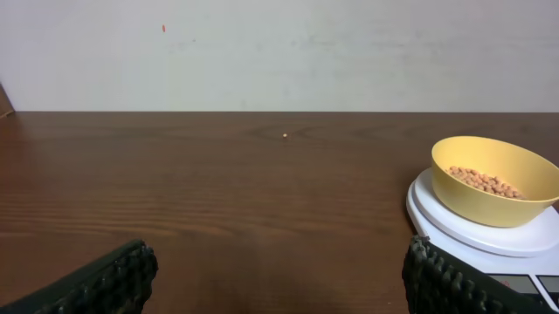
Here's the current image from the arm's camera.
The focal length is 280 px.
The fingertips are 15.3 cm off the work surface.
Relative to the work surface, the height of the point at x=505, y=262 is 2.1 cm.
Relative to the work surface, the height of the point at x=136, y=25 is 16.8 cm.
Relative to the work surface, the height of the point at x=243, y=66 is 9.5 cm.
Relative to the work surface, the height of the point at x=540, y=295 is 1.8 cm.
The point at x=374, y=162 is 0.0 cm above the work surface.
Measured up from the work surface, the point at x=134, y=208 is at 0.0 cm.
